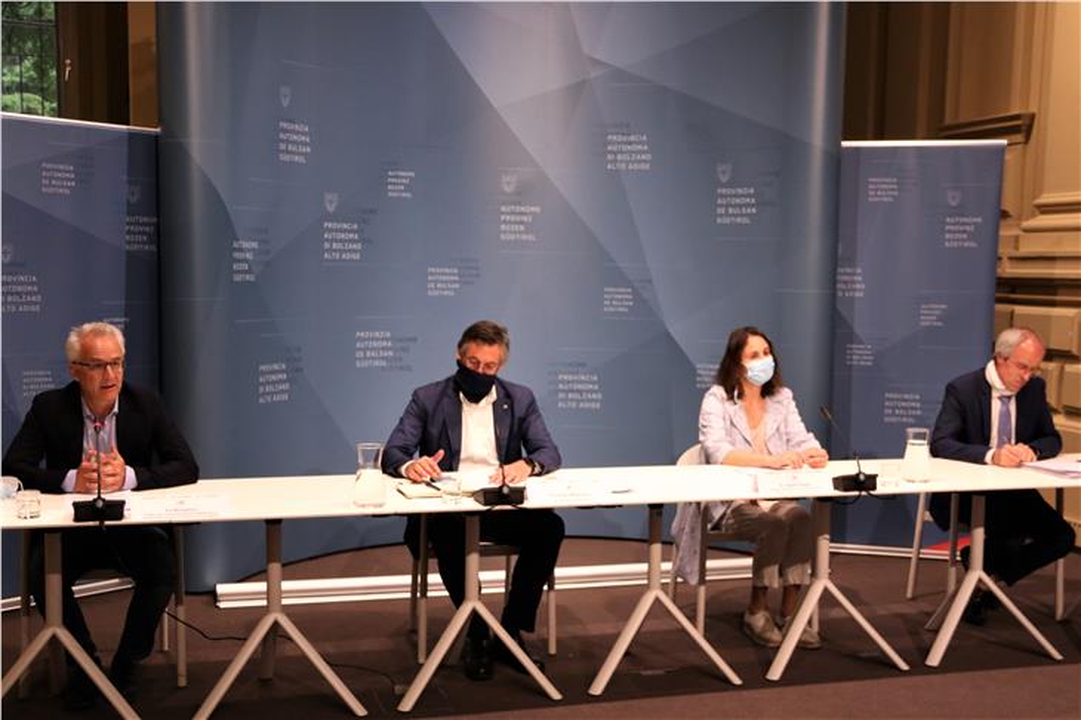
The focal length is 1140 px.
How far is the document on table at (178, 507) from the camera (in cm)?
325.0
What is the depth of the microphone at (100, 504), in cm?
307.6
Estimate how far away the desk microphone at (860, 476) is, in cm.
365.4
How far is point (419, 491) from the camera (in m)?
3.510
